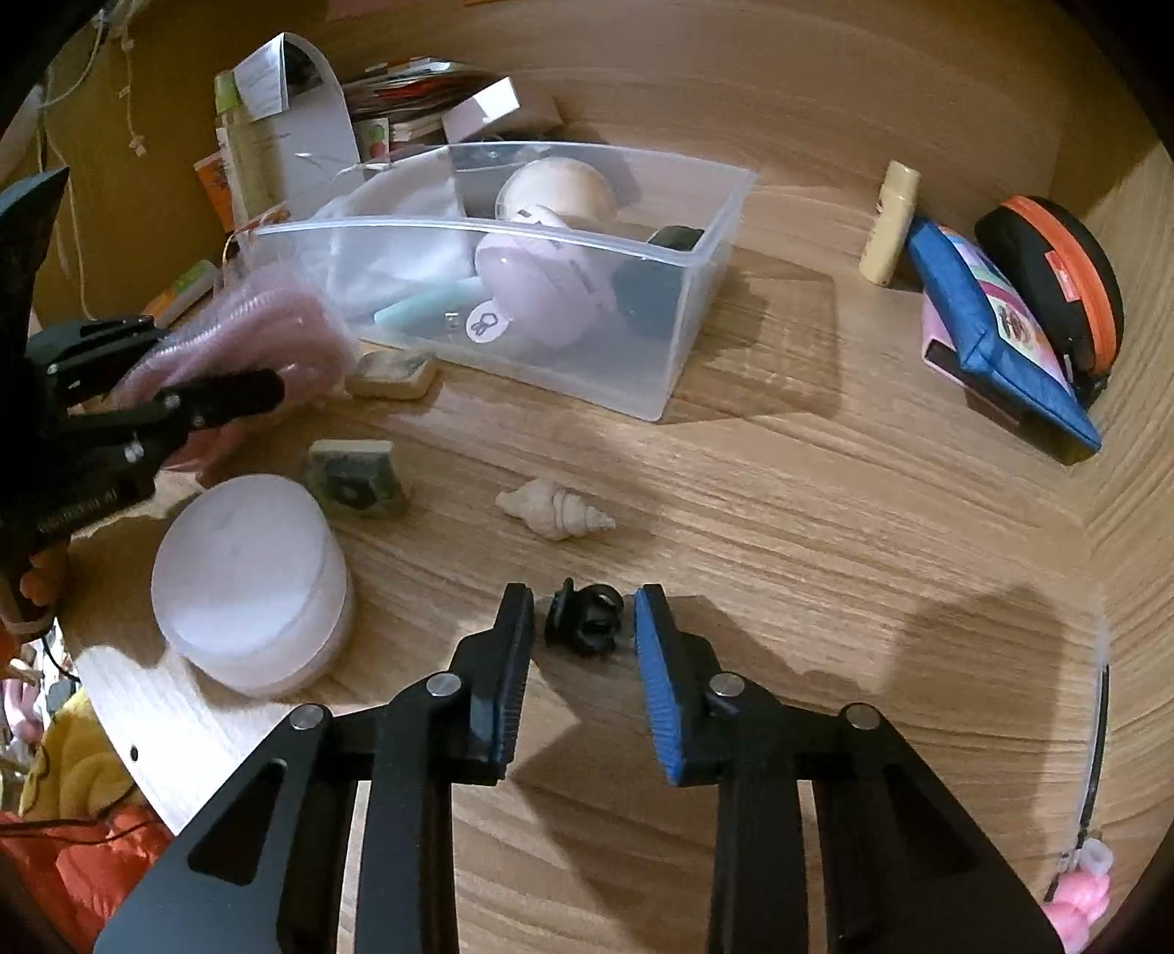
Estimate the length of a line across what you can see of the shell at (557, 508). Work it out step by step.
True size ≈ 1.7 cm
Edges: (539, 535), (570, 490)
Size in pixels = √((570 − 539)² + (535 − 490)²) = 55 px
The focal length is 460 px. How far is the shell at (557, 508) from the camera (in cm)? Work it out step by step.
Depth = focal length × true size / size in pixels = 460 × 1.7 / 55 = 14.2 cm
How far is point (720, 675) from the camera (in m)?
0.077
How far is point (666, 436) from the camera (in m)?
0.171
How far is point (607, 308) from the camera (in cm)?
14.1
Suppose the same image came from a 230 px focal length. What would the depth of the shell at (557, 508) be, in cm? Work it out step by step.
Depth = focal length × true size / size in pixels = 230 × 1.7 / 55 = 7.1 cm
